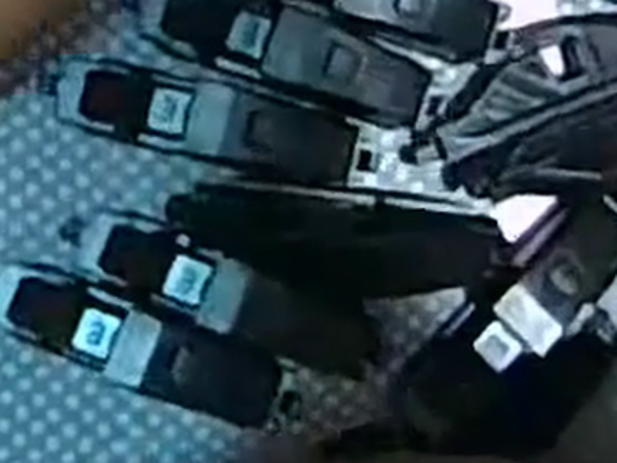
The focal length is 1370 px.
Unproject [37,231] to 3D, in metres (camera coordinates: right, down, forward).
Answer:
(-0.066, 0.000, 0.340)

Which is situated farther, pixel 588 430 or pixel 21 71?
pixel 588 430

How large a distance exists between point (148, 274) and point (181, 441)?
0.044m

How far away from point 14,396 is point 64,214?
46mm

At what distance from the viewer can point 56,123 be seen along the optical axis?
1.120 feet

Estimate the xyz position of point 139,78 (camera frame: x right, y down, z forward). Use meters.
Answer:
(-0.042, -0.038, 0.341)

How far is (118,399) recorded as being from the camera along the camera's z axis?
1.120 feet

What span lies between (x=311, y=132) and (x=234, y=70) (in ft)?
0.081

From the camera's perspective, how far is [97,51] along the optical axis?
340 millimetres

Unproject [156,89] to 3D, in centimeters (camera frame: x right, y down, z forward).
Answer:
(-3.8, -3.5, 34.1)

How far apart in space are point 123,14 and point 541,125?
107 millimetres

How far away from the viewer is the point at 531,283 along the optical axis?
328 millimetres

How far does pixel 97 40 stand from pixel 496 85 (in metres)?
0.099

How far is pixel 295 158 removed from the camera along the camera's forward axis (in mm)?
343

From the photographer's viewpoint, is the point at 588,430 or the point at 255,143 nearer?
the point at 255,143

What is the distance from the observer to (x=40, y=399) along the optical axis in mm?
341

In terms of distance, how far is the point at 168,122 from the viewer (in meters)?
0.342

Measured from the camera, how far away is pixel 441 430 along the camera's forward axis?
1.895 ft

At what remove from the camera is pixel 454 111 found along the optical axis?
34.0 cm

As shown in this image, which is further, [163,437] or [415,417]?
[415,417]

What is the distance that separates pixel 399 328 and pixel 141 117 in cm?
8.3
